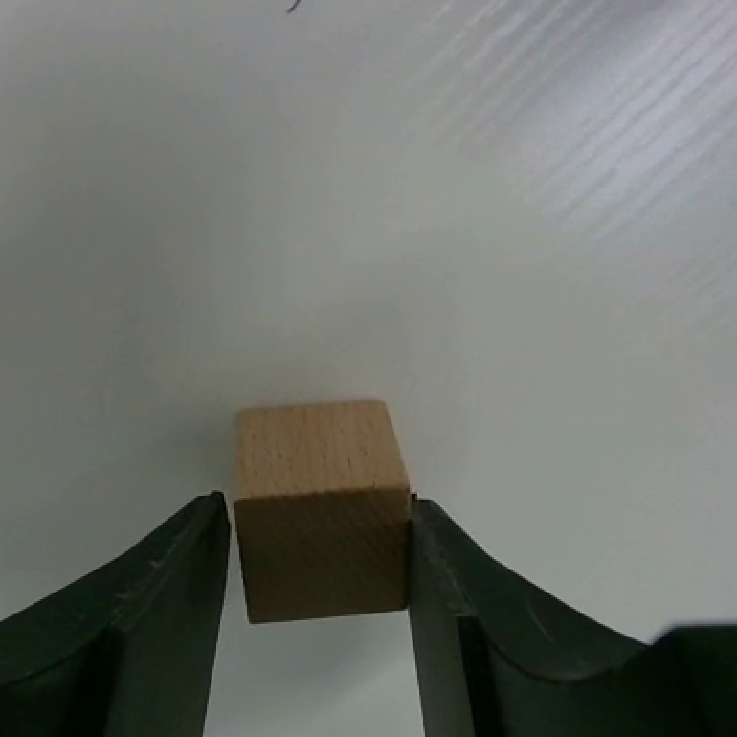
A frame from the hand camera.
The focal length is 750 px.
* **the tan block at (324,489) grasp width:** 30 mm
